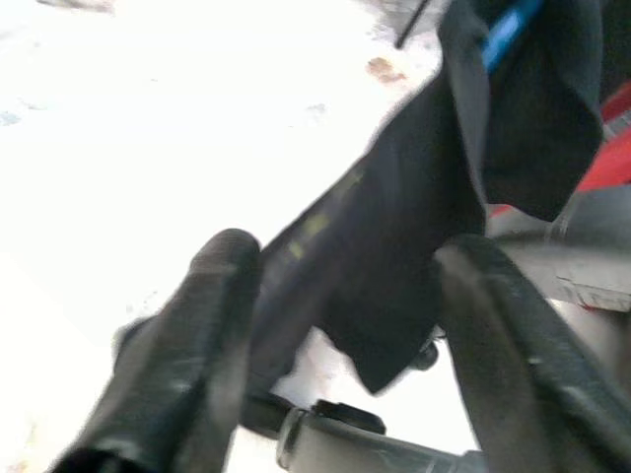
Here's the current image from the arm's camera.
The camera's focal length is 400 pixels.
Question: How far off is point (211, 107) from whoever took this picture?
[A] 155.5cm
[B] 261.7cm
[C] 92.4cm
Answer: C

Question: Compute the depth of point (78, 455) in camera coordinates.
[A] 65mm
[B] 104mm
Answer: A

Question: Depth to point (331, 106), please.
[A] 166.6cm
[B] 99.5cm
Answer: B

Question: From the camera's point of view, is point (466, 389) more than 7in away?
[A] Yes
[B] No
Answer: B

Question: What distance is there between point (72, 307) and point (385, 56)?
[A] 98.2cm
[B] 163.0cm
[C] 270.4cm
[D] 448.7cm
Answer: A

